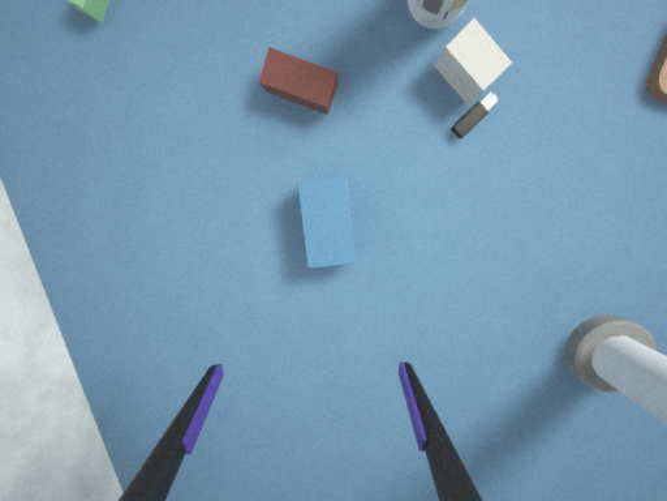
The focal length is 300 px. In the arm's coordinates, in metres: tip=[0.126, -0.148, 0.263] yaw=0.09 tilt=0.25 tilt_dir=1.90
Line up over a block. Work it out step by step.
Block: at (326, 222)
Going straight down, the gripper lands at: (334, 264)
Offset right in the picture ≈ -0.006 m
Offset up in the picture ≈ 0.053 m
Picture right, in the arm's axes = (cos(yaw), sin(yaw)) = (cos(0.09), sin(0.09)) = (0.996, 0.090)
Picture up, in the arm's axes = (-sin(yaw), cos(yaw)) = (-0.090, 0.996)
Move = offset right · picture right + offset up · picture up = -0.006 · (0.996, 0.090) + 0.053 · (-0.090, 0.996) = (-0.011, 0.052) m
Target = tip + move = (0.126, -0.148) + (-0.011, 0.052) = (0.115, -0.096) m
Length of the move = √((-0.011)² + 0.052²) = 0.053 m
Lined up before the move (within 0.02 m)? 0.053 ≥ 0.02, so no
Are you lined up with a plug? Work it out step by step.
Plug: at (473, 116)
Going straight down, the gripper lands at: (334, 264)
Offset right in the picture ≈ 0.148 m
Offset up in the picture ≈ 0.162 m
Picture right, in the arm's axes = (cos(yaw), sin(yaw)) = (cos(0.09), sin(0.09)) = (0.996, 0.090)
Picture up, in the arm's axes = (-sin(yaw), cos(yaw)) = (-0.090, 0.996)
Move = offset right · picture right + offset up · picture up = 0.148 · (0.996, 0.090) + 0.162 · (-0.090, 0.996) = (0.133, 0.175) m
Target = tip + move = (0.126, -0.148) + (0.133, 0.175) = (0.259, 0.027) m
Length of the move = √(0.133² + 0.175²) = 0.220 m
Lined up (within 0.02 m)? 0.220 ≥ 0.02, so no
